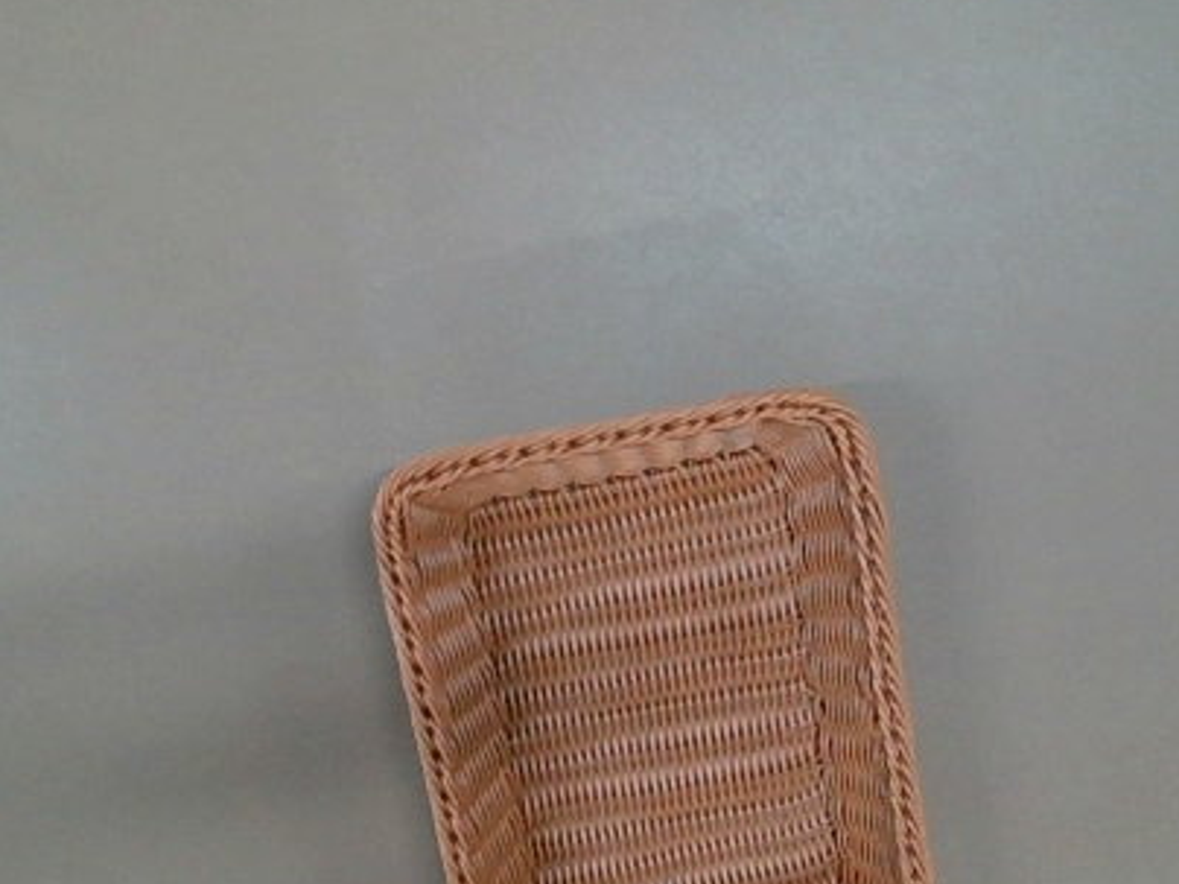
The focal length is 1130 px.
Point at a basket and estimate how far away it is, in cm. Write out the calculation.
Location: (640, 605)
Opposite edges: (427, 782), (904, 695)
Size in pixels = sqrt((904 - 427)^2 + (782 - 695)^2) = 485 px
Physical size: about 24.2 cm
Distance = focal length * physical size / size in pixels = 1130 * 24.2 / 485 = 56.4 cm
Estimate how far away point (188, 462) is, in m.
0.602
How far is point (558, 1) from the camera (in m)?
0.557
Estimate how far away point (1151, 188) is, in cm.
56.9
